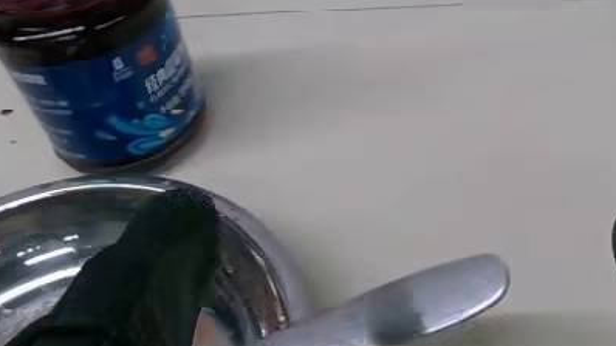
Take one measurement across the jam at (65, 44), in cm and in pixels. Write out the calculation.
True span ≈ 5.5 cm
Endpoints: (6, 69), (169, 2)
Apparent span = √((169 - 6)² + (69 - 2)²) = 176 px
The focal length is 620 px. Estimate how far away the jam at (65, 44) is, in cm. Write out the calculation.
Depth = focal length · true span / apparent span = 620 · 5.5 / 176 = 19.4 cm
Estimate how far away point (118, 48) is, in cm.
19.2
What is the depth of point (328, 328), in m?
0.147
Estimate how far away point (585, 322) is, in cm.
16.6
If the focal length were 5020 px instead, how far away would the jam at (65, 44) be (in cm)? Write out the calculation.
Depth = focal length · true span / apparent span = 5020 · 5.5 / 176 = 156.9 cm
